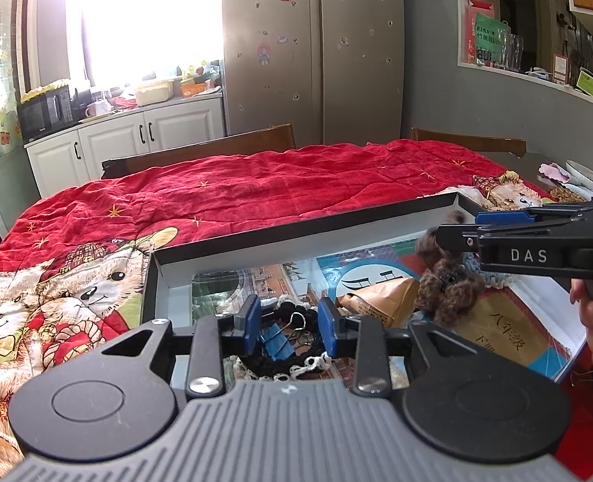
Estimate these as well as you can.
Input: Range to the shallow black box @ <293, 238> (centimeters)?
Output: 24.2 centimeters
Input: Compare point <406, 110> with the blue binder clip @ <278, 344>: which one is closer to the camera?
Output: The blue binder clip @ <278, 344>
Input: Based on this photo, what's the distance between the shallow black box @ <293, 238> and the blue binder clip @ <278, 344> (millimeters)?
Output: 102 millimeters
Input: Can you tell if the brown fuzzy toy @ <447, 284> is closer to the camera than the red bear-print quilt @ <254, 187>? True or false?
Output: True
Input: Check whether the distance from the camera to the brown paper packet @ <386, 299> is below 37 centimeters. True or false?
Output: True
